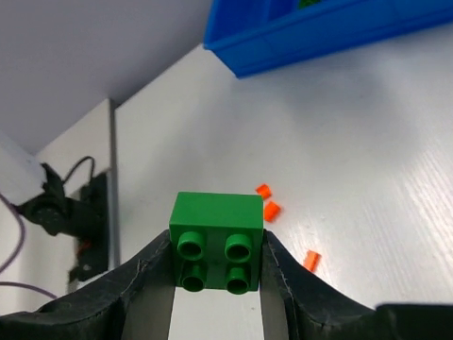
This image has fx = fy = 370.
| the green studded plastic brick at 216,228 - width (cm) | 3.0 |
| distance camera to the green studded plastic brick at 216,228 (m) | 0.122 |
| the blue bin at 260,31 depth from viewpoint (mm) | 483 |
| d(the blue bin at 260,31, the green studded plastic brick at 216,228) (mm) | 426 |
